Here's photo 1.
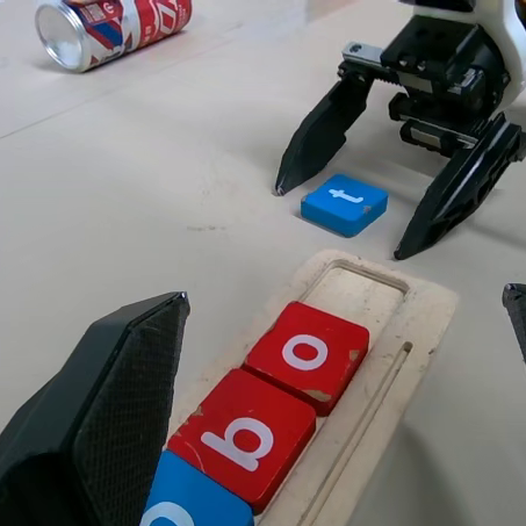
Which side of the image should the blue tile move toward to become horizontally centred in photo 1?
Left
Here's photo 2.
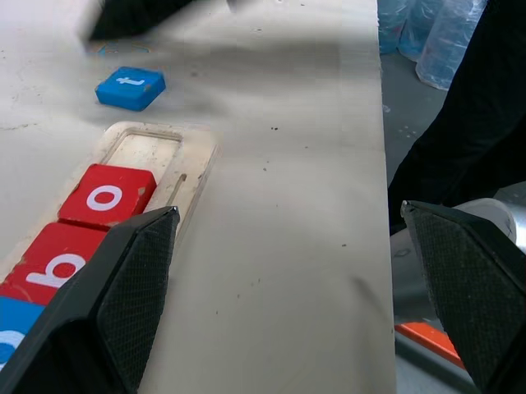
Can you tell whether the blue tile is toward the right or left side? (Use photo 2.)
Left
